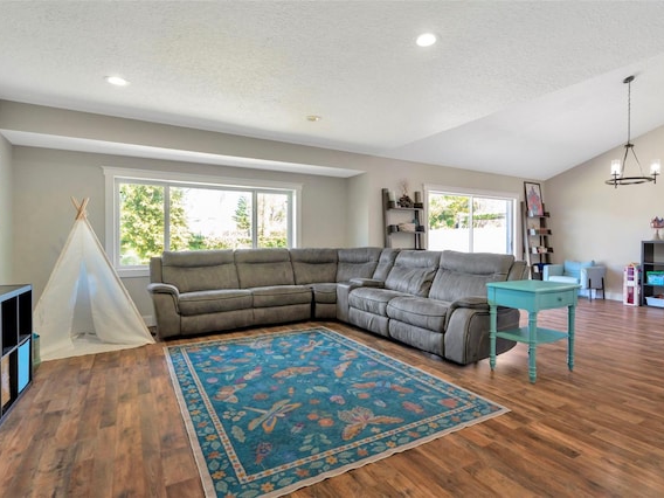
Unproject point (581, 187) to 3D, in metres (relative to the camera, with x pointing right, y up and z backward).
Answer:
(4.95, 1.21, -7.23)

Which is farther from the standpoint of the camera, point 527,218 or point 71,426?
point 527,218

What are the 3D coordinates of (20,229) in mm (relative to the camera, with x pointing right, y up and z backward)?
(-3396, 211, -4270)

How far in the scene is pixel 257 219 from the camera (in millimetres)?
5802

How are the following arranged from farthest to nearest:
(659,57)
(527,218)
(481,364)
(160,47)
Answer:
(527,218) > (659,57) > (481,364) > (160,47)

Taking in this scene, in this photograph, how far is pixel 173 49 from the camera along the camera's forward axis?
8.86 feet

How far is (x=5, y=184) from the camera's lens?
398 centimetres

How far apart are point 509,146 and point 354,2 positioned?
15.8ft

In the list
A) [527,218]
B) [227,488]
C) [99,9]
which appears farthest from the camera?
[527,218]

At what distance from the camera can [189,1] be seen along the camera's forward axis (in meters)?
2.16

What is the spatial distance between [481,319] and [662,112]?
5.33m

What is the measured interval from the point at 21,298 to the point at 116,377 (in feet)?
2.98

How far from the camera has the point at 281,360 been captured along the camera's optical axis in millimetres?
3410

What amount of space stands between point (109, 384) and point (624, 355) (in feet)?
14.7

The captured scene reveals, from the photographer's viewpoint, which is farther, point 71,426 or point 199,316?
point 199,316

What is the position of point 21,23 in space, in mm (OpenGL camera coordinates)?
(-1909, 1387, -2408)

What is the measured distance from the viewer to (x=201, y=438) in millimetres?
2098

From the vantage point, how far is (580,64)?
9.37ft

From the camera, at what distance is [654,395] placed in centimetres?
254

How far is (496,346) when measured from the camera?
10.8ft

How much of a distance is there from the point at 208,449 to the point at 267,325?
2817 mm

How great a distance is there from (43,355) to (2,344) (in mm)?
1165

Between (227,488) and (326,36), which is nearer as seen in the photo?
(227,488)
